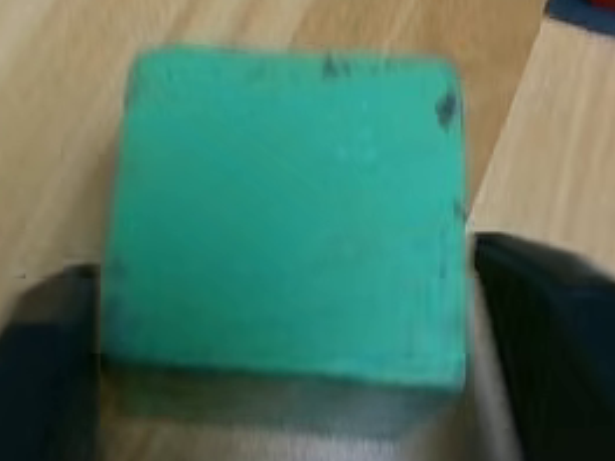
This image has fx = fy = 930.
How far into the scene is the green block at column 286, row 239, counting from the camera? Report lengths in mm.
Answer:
The range from the camera to the green block at column 286, row 239 is 114 millimetres.
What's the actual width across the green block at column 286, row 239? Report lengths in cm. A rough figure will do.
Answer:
The green block at column 286, row 239 has a width of 4 centimetres.
